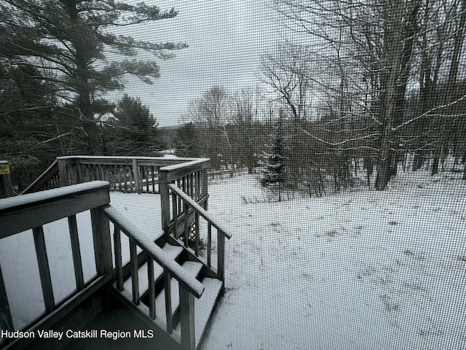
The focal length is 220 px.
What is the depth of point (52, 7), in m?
1.932
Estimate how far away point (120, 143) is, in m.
2.296
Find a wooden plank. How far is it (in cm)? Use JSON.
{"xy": [153, 250], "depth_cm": 185.0}
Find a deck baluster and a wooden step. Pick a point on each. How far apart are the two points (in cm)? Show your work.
Deck baluster: at (44, 268), depth ≈ 144.6 cm
Wooden step: at (204, 306), depth ≈ 257.6 cm
Offset in the image plane ≈ 129.0 cm
Depth offset = 257.6 − 144.6 = 113.0 cm
Distance = √(offset in the image plane² + depth offset²) = √(129.0² + 113.0²) = 171.5 cm
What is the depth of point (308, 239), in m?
3.318
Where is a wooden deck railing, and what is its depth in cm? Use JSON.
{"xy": [106, 171], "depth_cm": 438.2}
